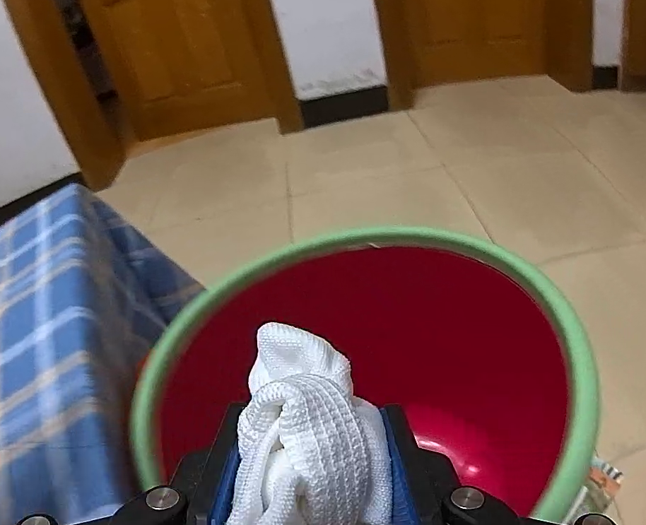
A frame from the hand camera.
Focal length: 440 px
Camera-wise, the white glove at (307, 447) or pixel (569, 509), which is closer? Answer: white glove at (307, 447)
depth from camera for pixel (623, 212)
Report lengths in centimeters. Digits only. Answer: 102.3
Camera-to-pixel (235, 78) range (centimeters)? Digits only. Answer: 175.7
I'd like the distance from the camera to pixel (557, 37). Report lengths in centimeters. Digits only. Answer: 162.6
Pixel (271, 151) is it farther from camera than pixel (553, 432)? Answer: Yes
